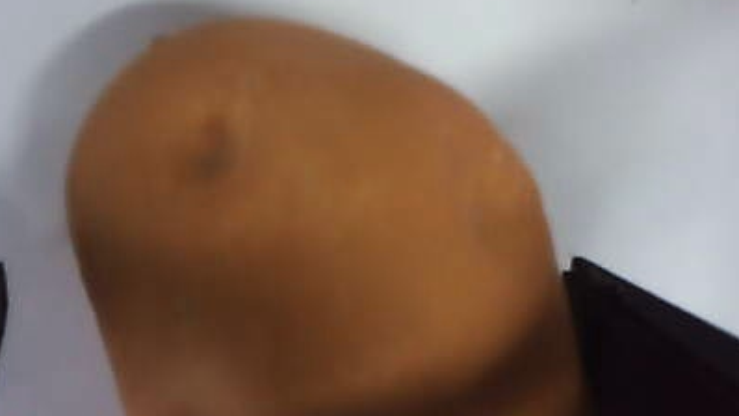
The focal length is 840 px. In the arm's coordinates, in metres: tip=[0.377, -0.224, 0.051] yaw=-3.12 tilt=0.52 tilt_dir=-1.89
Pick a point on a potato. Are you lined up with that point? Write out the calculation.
Potato: at (322, 296)
Where the gripper would land: (288, 290)
Error right in the image ≈ -0.002 m
Error up in the image ≈ 0.002 m
Image right, in the arm's axes = (cos(yaw), sin(yaw)) = (cos(-3.12), sin(-3.12)) = (-1.000, -0.022)
Image up, in the arm's axes = (-sin(yaw), cos(yaw)) = (0.022, -1.000)
Move = error right * image right + error up * image up = -0.002 * (-1.000, -0.022) + 0.002 * (0.022, -1.000) = (0.002, -0.002) m
Target = tip + move = (0.377, -0.224) + (0.002, -0.002) = (0.379, -0.226) m
Distance to move = sqrt(0.002^2 + (-0.002)^2) = 0.003 m
Lined up (within 0.02 m)? 0.003 < 0.02, so yes
